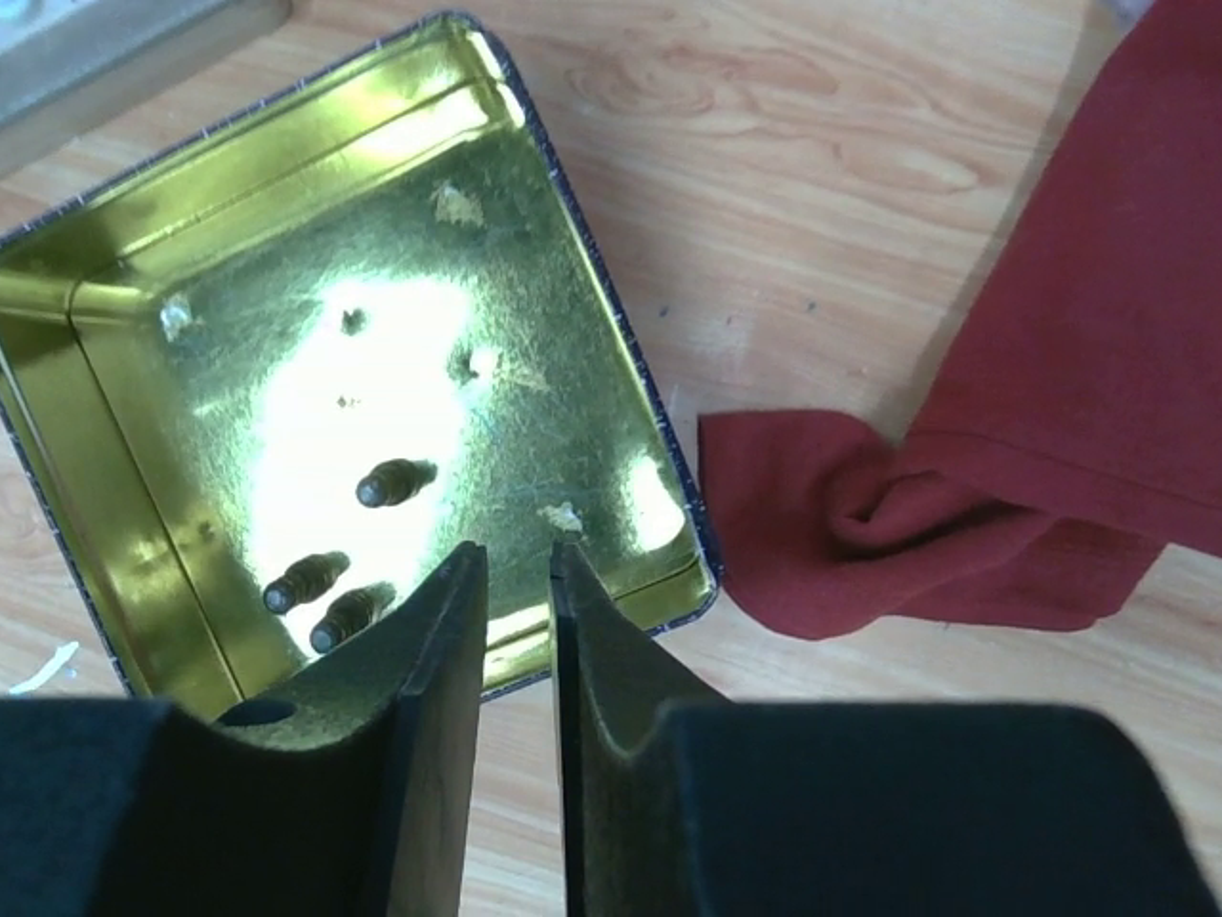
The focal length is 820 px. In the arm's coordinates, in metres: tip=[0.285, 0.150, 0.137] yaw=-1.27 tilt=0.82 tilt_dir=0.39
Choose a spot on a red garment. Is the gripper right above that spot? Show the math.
Red garment: at (1138, 421)
Where the gripper would land: (567, 494)
Error right in the picture ~ 0.142 m
Error up in the picture ~ 0.025 m
Picture right, in the arm's axes = (cos(yaw), sin(yaw)) = (cos(-1.27), sin(-1.27)) = (0.296, -0.955)
Picture up, in the arm's axes = (-sin(yaw), cos(yaw)) = (0.955, 0.296)
Move = error right * picture right + error up * picture up = 0.142 * (0.296, -0.955) + 0.025 * (0.955, 0.296) = (0.066, -0.128) m
New position = tip + move = (0.285, 0.150) + (0.066, -0.128) = (0.351, 0.022) m
Length of the move = sqrt(0.066**2 + (-0.128)**2) = 0.144 m
Lined up (within 0.02 m)? 0.144 >= 0.02, so no
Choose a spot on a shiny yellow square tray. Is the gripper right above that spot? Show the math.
Shiny yellow square tray: at (312, 306)
Where the gripper would land: (567, 494)
Error right in the picture ~ -0.085 m
Error up in the picture ~ 0.061 m
Picture right, in the arm's axes = (cos(yaw), sin(yaw)) = (cos(-1.27), sin(-1.27)) = (0.296, -0.955)
Picture up, in the arm's axes = (-sin(yaw), cos(yaw)) = (0.955, 0.296)
Move = error right * picture right + error up * picture up = -0.085 * (0.296, -0.955) + 0.061 * (0.955, 0.296) = (0.033, 0.099) m
New position = tip + move = (0.285, 0.150) + (0.033, 0.099) = (0.318, 0.249) m
Length of the move = sqrt(0.033**2 + 0.099**2) = 0.104 m
Lined up (within 0.02 m)? 0.104 >= 0.02, so no
